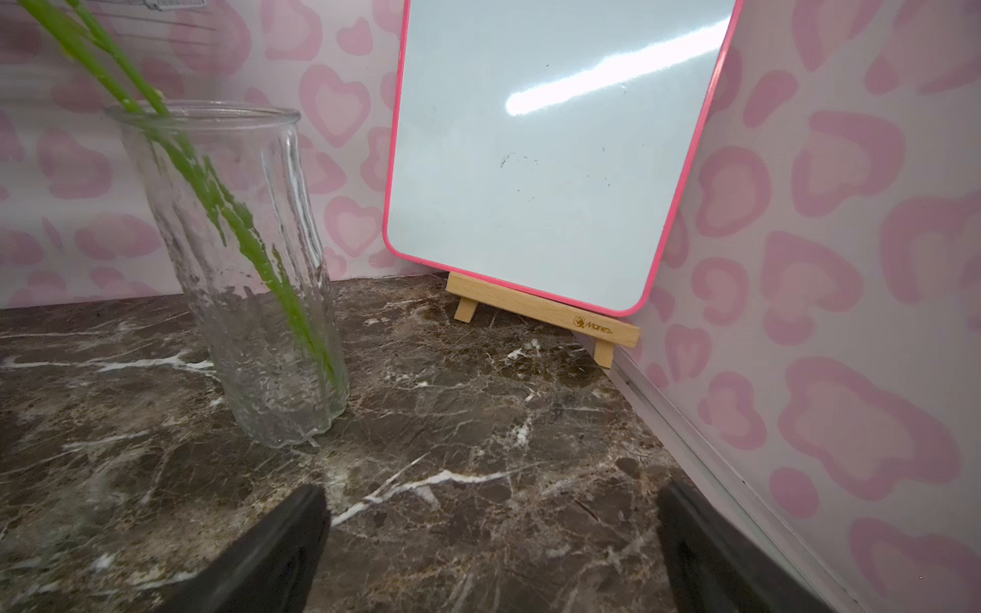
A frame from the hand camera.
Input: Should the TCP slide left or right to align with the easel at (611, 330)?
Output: Right.
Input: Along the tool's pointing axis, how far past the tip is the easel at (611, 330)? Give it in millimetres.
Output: 222 mm.
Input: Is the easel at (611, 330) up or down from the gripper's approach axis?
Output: Down.
